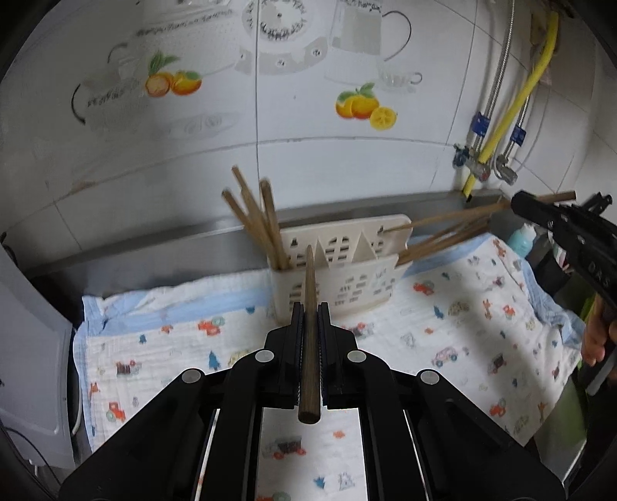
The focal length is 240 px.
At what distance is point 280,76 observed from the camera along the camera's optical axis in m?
0.214

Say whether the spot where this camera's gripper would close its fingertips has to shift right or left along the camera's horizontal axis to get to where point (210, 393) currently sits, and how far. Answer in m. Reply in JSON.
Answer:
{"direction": "left", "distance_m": 0.033}

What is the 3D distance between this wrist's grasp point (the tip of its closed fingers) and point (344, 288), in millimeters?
166

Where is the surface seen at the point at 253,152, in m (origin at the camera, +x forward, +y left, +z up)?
(0.276, 0.073, 0.122)

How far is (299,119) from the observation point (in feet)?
0.860

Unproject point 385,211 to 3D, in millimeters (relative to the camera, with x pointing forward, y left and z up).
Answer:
(397, -130, 66)

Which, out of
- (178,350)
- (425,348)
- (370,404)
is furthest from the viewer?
(425,348)

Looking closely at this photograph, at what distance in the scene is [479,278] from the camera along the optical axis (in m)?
0.428

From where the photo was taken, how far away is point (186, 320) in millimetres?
329

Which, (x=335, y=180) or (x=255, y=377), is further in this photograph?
(x=335, y=180)

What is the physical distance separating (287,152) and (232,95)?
10.7cm

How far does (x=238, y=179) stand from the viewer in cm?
23.0

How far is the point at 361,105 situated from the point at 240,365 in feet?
1.036

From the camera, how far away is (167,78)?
0.551ft

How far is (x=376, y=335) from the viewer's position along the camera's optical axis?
340 millimetres

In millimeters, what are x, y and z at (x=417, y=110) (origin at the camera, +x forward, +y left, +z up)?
(291, -161, 212)

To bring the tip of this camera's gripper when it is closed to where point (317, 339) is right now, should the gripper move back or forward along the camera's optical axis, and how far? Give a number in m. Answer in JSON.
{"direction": "back", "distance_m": 0.033}

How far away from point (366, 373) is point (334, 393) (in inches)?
0.51

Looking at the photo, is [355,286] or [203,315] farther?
[203,315]

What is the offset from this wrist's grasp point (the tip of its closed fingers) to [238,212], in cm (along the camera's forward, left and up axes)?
(5.2, 5.8, 6.4)

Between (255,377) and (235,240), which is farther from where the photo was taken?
(235,240)

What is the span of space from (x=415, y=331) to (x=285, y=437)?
10.09 inches

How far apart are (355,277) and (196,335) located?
0.251 metres

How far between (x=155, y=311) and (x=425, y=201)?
0.528m

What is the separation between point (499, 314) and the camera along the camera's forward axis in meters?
0.365

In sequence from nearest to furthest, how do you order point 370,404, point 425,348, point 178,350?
point 370,404 → point 178,350 → point 425,348

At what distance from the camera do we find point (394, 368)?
0.304m
